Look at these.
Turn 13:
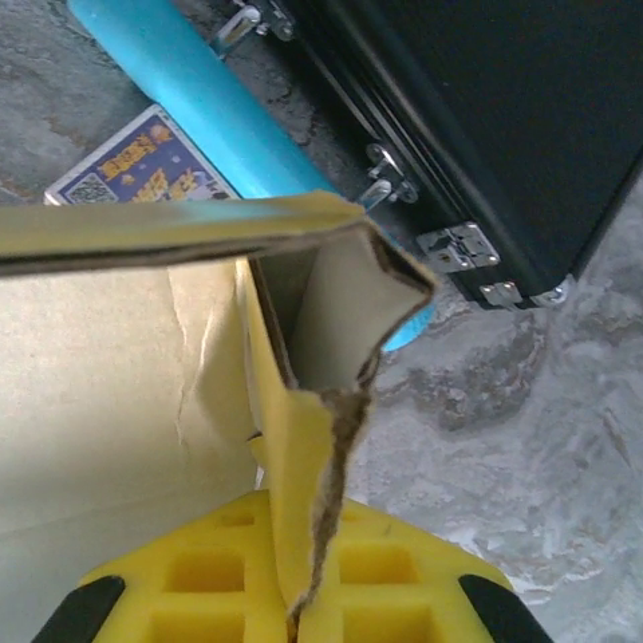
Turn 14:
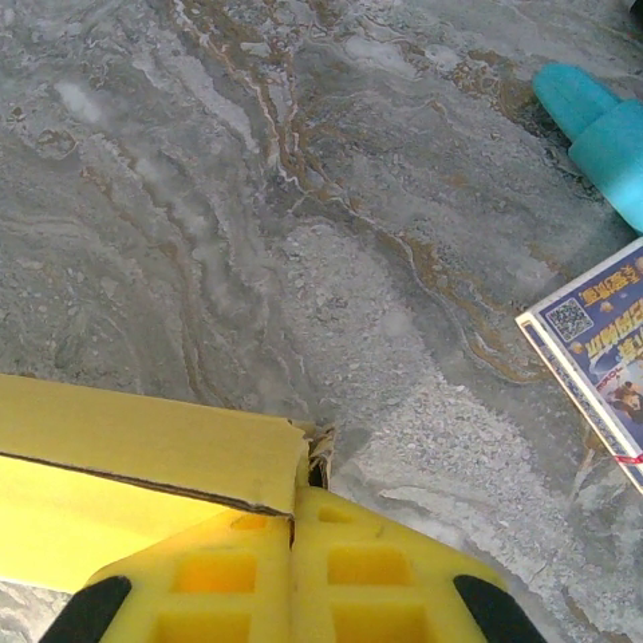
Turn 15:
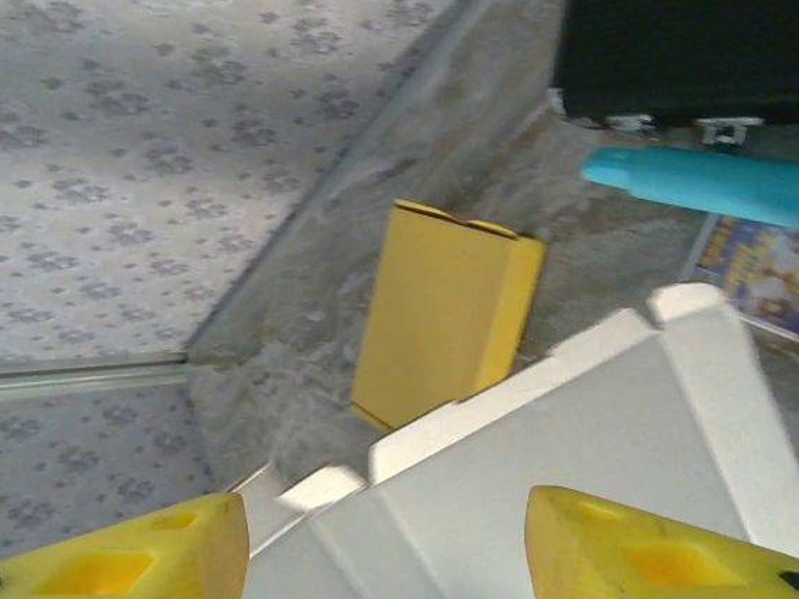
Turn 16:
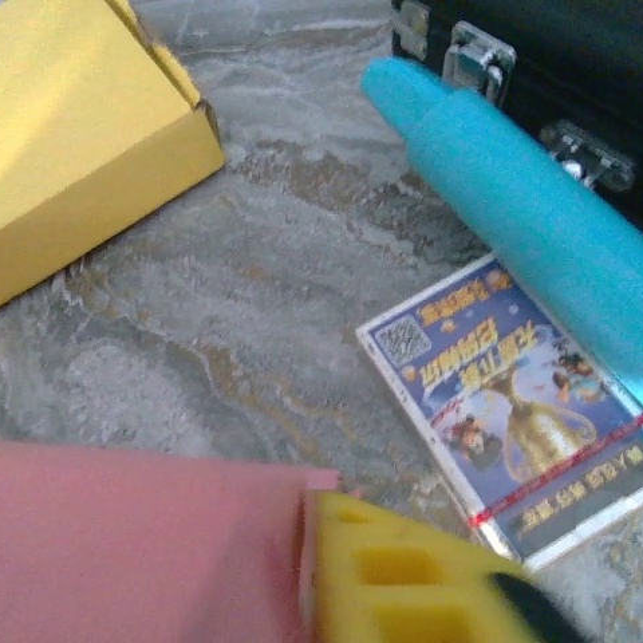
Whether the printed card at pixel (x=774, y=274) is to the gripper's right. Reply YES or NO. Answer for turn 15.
YES
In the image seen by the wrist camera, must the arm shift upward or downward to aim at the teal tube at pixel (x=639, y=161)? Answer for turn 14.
up
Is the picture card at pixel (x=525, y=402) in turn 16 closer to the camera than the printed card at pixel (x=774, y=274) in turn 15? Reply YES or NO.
YES
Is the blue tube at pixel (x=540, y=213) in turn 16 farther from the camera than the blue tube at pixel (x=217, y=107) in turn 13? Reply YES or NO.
NO
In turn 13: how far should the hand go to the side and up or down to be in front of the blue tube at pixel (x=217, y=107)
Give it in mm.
left by 28 and up by 60
